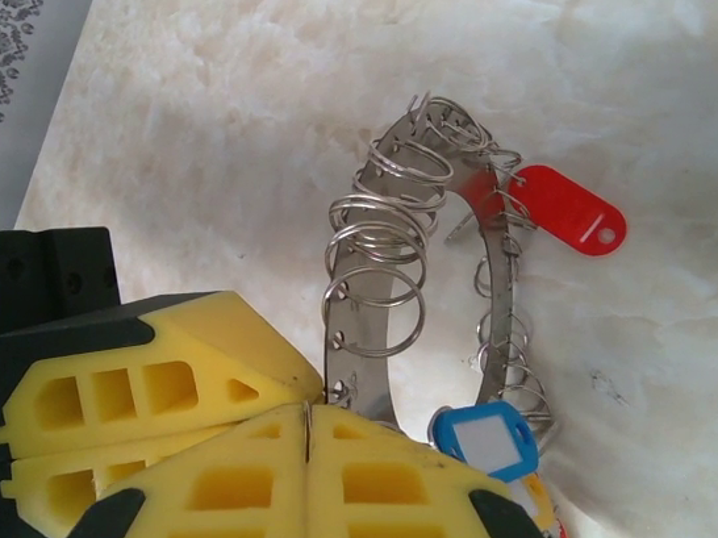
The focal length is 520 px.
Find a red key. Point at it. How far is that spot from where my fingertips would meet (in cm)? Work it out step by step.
Where the fingertips would meet: pixel (310, 432), depth: about 9.3 cm
Red key: pixel (567, 211), depth: about 21.5 cm
Forward = object depth - fingertip depth = 21.5 - 9.3 = 12.2 cm
Right of the fingertips: about 10.8 cm
Down from the fingertips: about -4.6 cm
Distance = sqrt(forward^2 + right^2 + down^2) = sqrt(12.2^2 + 10.8^2 + (-4.6)^2) = 16.9 cm
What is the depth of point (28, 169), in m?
0.709
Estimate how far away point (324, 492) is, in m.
0.063
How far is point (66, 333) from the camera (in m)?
0.104
